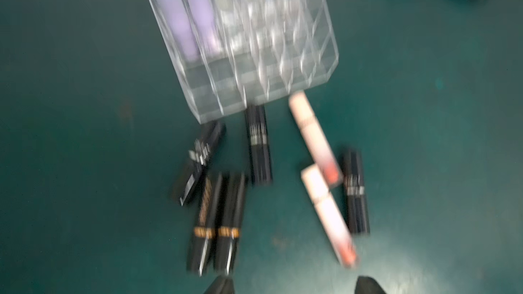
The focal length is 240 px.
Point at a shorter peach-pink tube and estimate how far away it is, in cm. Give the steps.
Position in the image: (312, 177)
Endpoints: (308, 167), (353, 266)
Apparent span = sqrt((353 - 308)^2 + (266 - 167)^2) = 109 px
Real span ≈ 9.7 cm
Distance from the camera = focal length * real span / apparent span = 240 * 9.7 / 109 = 21.4 cm
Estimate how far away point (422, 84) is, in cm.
28.8
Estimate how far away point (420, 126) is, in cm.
27.7
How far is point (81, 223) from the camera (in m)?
0.20
